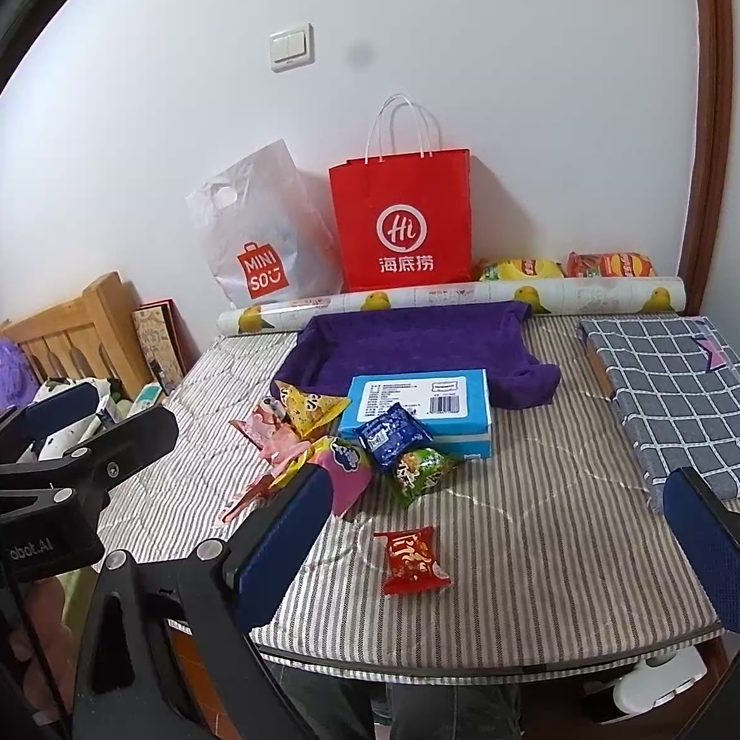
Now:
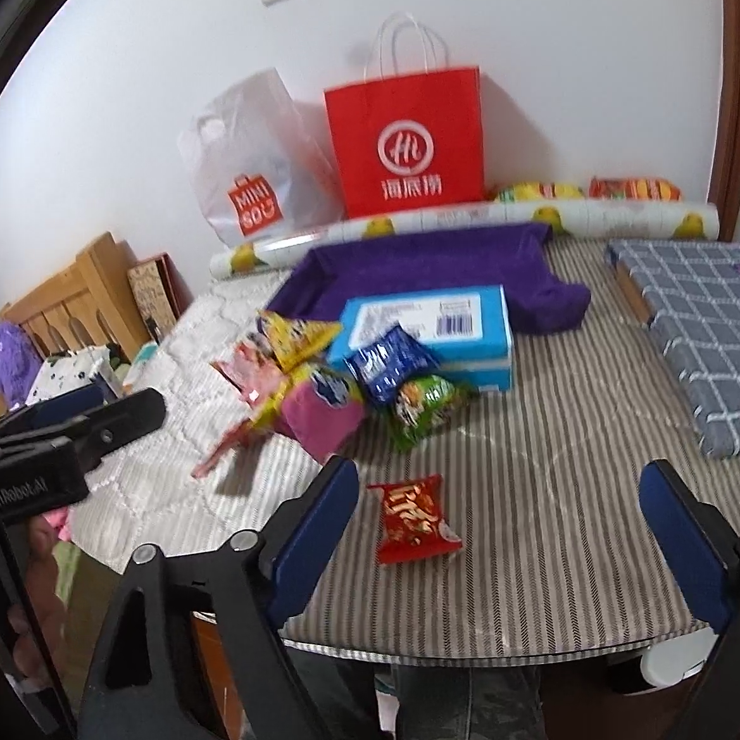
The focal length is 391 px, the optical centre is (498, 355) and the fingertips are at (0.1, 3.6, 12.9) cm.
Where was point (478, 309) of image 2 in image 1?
[464, 390]
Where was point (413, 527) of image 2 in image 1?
[411, 566]
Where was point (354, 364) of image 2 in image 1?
[362, 435]
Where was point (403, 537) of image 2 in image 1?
[404, 574]
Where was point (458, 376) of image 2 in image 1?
[448, 448]
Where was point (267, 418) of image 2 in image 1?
[290, 477]
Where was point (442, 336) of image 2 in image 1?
[434, 414]
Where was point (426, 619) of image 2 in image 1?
[422, 639]
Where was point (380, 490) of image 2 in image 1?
[384, 538]
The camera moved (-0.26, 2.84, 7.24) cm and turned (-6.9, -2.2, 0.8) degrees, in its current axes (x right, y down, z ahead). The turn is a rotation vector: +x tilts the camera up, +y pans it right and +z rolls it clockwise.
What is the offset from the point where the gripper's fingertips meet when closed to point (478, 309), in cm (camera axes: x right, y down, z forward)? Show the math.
Same point in image 1: (464, 390)
Lens distortion: small
Without the rotation = (464, 390) rotated by (6.9, 2.2, -0.8) degrees = (479, 343)
Shift in y = 343 − 309 = 34 px
Pixels from centre = 343 − 355 = -12 px
Depth = (focal length × move down − pixels from centre × move ahead) / shift = (391 × 2.84 − (-12) × 7.24) / 34 = (1110.44 − (-86.88)) / 34 = 1197.32 / 34 = 35.2 cm
Right of the camera = (x − centre x) × depth / focal length = (478 − 498) × 35.2 / 391 = -1.8 cm
Down from the camera = (y − centre y) × depth / focal length = (309 − 355) × 35.2 / 391 = -4.1 cm
Offset = (right, down, depth) − fingertips = (-1.8, -4.1, 35.2) − (0.1, 3.6, 12.9) = (-1.9, -7.7, 22.3) cm
Would closing now pinch that exact spot? no
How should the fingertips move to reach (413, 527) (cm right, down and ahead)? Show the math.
Same point in image 1: (411, 566)
Lens distortion: too large to triangulate
Estimated depth ≈ 23.2 cm
Right of the camera ≈ -5.5 cm
Down from the camera ≈ 11.1 cm
Offset = (right, down, depth) − fingertips = (-5.5, 11.1, 23.2) − (0.1, 3.6, 12.9) = (-5.6, 7.5, 10.3) cm
Would closing now pinch that exact spot? no
